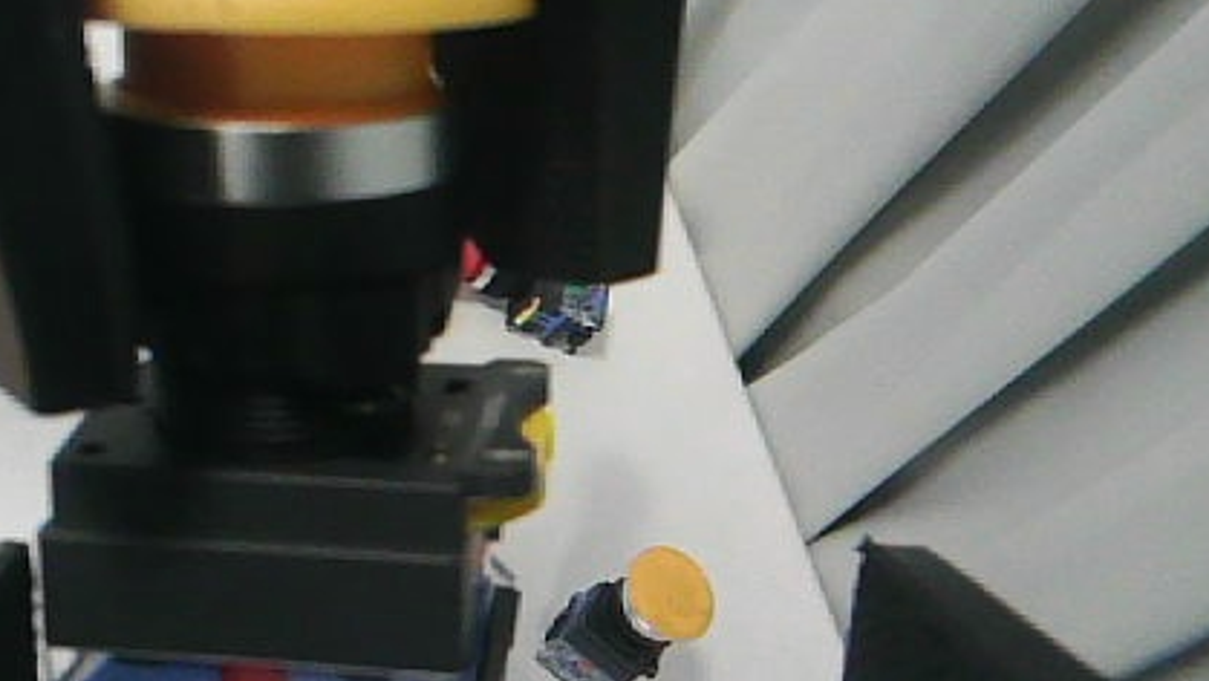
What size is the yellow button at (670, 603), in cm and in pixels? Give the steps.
Real span ≈ 3.5 cm
Edges: (670, 549), (670, 639)
Span in the image = 639 - 549 = 90 px
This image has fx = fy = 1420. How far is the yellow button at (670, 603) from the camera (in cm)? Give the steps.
Depth = focal length * real span / span in the image = 1420 * 3.5 / 90 = 55.2 cm
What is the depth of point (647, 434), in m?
0.700
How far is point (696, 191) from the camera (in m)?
0.799
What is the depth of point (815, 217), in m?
0.698
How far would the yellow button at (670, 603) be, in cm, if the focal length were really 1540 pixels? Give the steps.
Depth = focal length * real span / span in the image = 1540 * 3.5 / 90 = 59.9 cm
